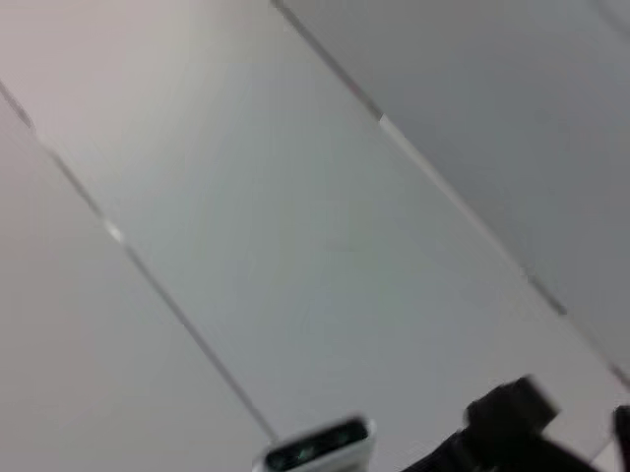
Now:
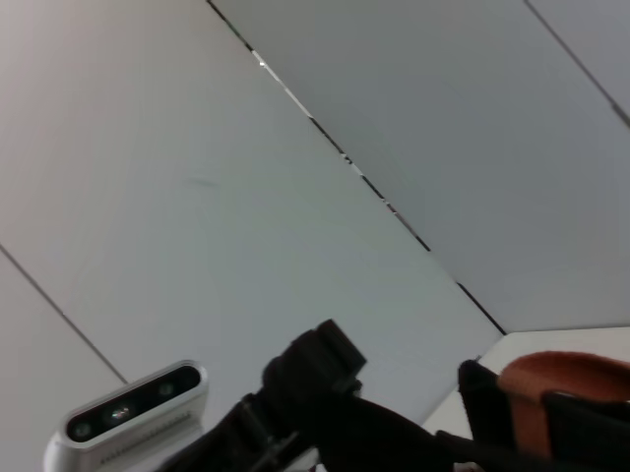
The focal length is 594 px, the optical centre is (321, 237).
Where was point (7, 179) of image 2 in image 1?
[185, 239]
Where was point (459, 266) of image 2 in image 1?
[608, 328]
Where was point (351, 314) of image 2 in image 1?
[494, 373]
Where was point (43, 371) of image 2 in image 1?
[208, 411]
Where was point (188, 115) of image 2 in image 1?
[337, 182]
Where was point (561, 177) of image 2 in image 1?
out of view
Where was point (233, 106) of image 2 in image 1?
[378, 173]
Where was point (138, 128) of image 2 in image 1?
[294, 194]
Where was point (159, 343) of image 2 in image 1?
[309, 391]
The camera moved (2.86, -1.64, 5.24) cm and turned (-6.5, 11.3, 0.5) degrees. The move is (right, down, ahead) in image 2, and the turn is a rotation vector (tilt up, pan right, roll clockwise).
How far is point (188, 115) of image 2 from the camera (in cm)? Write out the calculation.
In image 1: (337, 182)
Lens distortion: small
Corrected for the turn = (337, 182) rotated by (6.5, -11.3, -0.5) degrees = (217, 112)
Disparity in x = 217 - 188 = 29 px
Pixels from centre = 217 - 321 = -104 px
Depth = (focal length * move right - pixels from centre * move ahead) / disparity = (594 * 2.86 - (-104) * 5.24) / 29 = (1698.84 - (-544.96)) / 29 = 2243.8 / 29 = 77.4 cm
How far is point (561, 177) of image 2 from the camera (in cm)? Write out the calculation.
In image 1: out of view, so can't triangulate
Depth by eye ≈ 53.8 cm
